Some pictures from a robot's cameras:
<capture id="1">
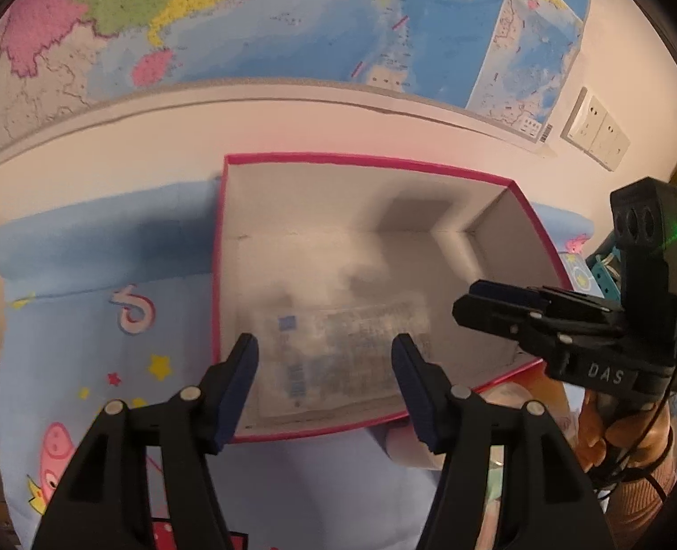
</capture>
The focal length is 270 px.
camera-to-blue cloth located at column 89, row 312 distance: 18.1 cm
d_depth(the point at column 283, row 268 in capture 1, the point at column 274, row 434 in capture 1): 14.4 cm
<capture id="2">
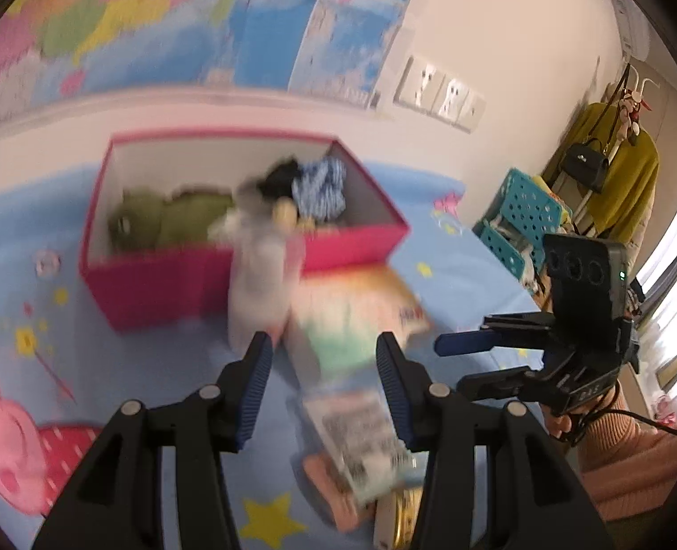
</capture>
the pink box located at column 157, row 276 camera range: 15.3 cm
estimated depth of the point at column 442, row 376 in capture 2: 26.9 cm
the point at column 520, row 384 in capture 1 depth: 17.2 cm
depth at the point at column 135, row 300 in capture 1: 20.3 cm
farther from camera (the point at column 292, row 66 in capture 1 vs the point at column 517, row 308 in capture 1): the point at column 292, row 66 in capture 1
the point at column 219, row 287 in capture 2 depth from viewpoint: 19.9 cm
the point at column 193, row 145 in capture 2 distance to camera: 24.8 cm
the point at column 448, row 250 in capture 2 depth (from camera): 45.2 cm
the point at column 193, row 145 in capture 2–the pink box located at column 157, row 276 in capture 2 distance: 17.8 cm
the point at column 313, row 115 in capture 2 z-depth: 33.8 cm
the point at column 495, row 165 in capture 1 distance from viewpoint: 27.7 cm
